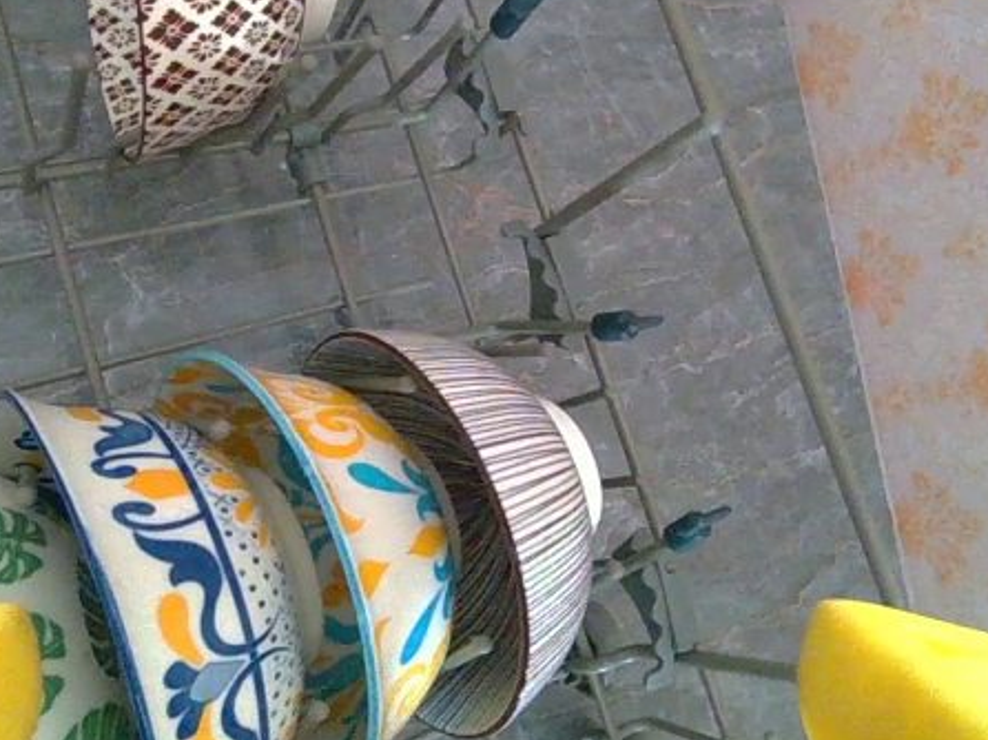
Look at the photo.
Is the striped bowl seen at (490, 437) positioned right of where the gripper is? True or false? True.
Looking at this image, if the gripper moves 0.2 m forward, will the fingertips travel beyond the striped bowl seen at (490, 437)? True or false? True.
